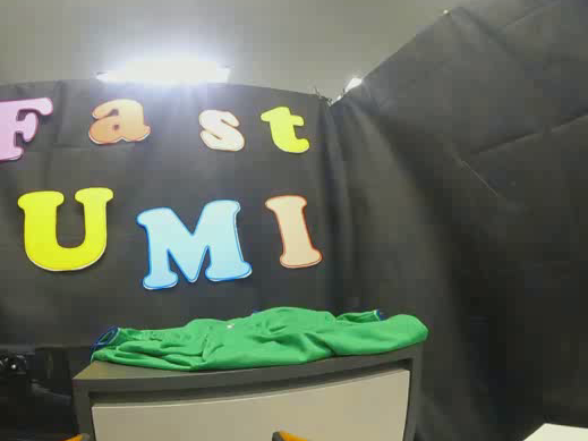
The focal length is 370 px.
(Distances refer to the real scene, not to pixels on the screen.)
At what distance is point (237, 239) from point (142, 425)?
962mm

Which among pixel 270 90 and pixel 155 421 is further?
pixel 270 90

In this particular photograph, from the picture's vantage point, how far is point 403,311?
115.4 centimetres

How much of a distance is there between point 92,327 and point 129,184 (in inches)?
22.50

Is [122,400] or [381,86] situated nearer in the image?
[122,400]

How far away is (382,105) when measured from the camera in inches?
56.32

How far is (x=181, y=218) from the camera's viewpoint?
120.4 cm

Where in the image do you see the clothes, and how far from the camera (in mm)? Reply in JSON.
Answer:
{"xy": [260, 336], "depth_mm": 434}

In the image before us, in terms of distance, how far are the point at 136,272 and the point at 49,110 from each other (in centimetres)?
81.3

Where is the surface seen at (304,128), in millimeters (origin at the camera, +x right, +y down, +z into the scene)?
(62, -458, 1586)

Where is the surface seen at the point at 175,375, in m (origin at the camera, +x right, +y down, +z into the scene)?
(-0.110, 0.172, 0.316)

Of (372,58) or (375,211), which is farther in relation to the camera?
(372,58)

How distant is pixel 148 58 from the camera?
2.489 meters

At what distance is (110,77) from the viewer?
1378 mm

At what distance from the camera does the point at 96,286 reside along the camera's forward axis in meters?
1.012

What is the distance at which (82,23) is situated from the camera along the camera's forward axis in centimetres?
196.7

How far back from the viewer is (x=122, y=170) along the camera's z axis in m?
1.194

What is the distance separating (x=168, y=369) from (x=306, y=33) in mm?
2814
